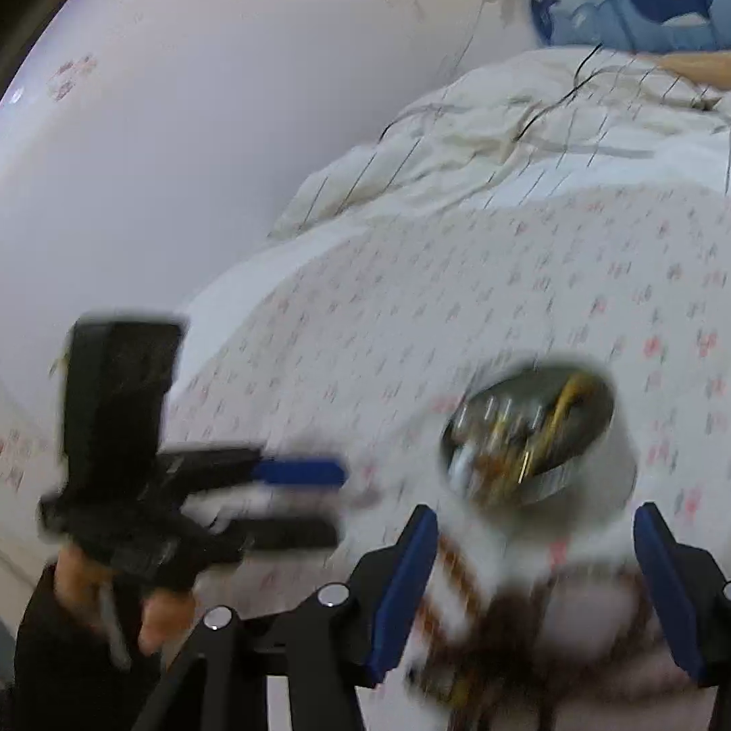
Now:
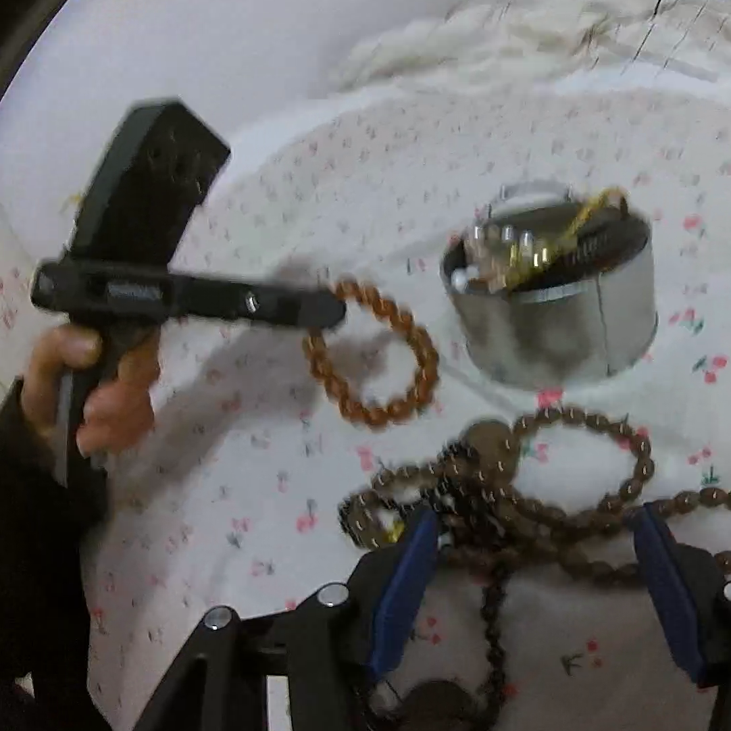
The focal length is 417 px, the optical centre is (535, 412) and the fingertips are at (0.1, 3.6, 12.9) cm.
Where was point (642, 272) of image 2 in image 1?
[616, 426]
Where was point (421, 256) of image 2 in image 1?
[412, 432]
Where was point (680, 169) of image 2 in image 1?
[632, 284]
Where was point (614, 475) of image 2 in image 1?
[621, 614]
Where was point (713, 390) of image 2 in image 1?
[695, 520]
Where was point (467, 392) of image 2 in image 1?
[485, 565]
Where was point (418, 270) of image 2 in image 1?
[413, 447]
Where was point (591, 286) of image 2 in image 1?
[577, 471]
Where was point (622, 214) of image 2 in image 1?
[592, 389]
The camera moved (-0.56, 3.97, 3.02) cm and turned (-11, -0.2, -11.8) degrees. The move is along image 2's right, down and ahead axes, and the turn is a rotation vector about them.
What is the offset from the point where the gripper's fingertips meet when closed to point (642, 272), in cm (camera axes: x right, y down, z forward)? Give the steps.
Same point in image 1: (616, 426)
Lens distortion: too large to triangulate
Depth: about 15.3 cm
Right of the camera: about 4.2 cm
Down from the camera: about -5.5 cm
Offset = (right, down, depth) - fingertips = (4.2, -5.5, 15.3) - (0.1, 3.6, 12.9) = (4.1, -9.1, 2.4) cm
Between the fingers? no
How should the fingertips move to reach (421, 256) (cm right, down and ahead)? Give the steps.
Same point in image 1: (412, 432)
Lens distortion: too large to triangulate
Depth: about 25.0 cm
Right of the camera: about -7.4 cm
Down from the camera: about -10.1 cm
Offset = (right, down, depth) - fingertips = (-7.4, -10.1, 25.0) - (0.1, 3.6, 12.9) = (-7.5, -13.7, 12.1) cm
Between the fingers? no
